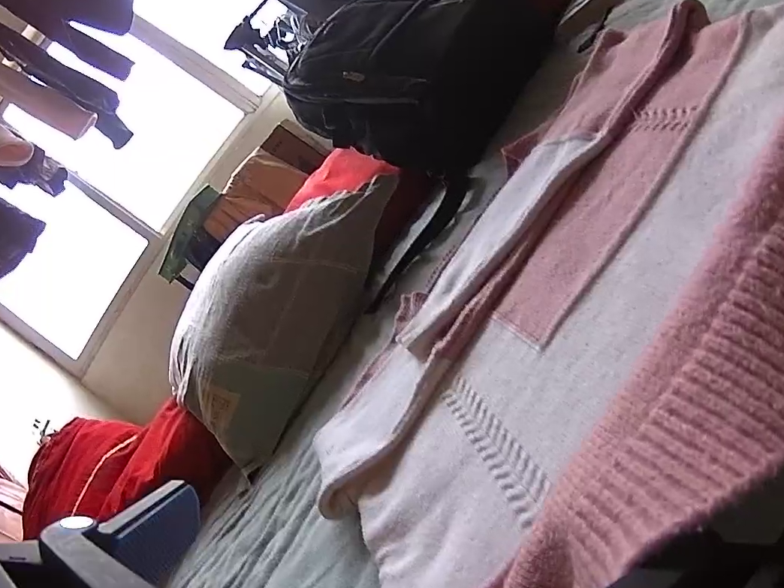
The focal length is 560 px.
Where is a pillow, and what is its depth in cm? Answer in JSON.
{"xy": [272, 306], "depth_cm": 76.3}
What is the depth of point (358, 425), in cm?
45.0
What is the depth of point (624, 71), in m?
0.401
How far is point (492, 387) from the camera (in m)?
0.317
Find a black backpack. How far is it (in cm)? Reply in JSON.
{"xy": [410, 75], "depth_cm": 65.4}
